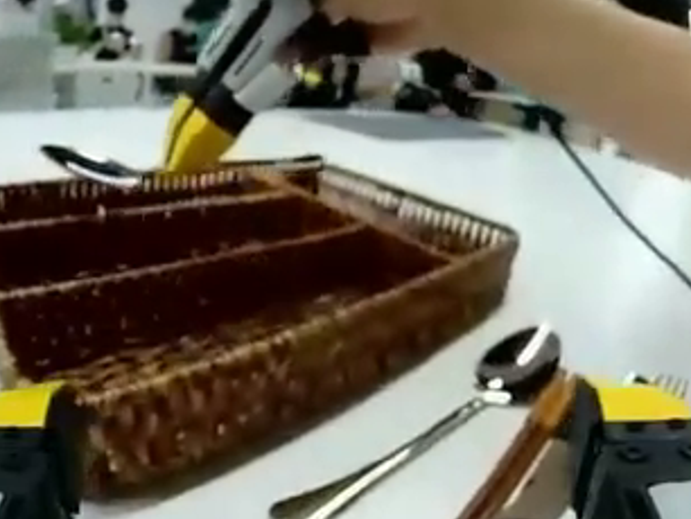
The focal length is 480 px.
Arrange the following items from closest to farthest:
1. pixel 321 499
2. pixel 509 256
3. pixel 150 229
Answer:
pixel 321 499 < pixel 150 229 < pixel 509 256

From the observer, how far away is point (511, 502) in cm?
17.1

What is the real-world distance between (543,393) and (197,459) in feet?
0.565

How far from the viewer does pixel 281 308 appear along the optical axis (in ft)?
0.977

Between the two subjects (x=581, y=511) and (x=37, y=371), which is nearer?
(x=581, y=511)

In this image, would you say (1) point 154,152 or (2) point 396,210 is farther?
(1) point 154,152

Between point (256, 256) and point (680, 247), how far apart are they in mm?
521

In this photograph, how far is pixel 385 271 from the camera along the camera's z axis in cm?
33.9

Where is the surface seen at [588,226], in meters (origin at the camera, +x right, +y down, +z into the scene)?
(0.304, -0.031, 0.546)

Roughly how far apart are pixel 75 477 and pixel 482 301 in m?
0.272

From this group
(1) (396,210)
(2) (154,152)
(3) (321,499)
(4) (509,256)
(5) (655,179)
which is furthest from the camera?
(5) (655,179)

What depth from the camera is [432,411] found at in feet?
0.745

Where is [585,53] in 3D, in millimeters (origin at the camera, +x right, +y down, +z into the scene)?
(134, -105, 219)

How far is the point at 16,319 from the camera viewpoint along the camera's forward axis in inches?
7.35

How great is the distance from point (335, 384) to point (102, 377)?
114 millimetres

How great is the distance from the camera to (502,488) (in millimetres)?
177

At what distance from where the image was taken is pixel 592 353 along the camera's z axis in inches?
10.95

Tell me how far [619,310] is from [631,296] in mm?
38

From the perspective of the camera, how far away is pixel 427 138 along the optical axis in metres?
1.142

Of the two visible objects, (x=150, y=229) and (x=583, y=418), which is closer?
(x=583, y=418)

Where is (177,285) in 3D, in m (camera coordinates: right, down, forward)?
(-0.088, 0.015, 0.244)

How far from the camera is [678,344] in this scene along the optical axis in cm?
28.5

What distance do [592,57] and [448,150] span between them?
0.790 metres
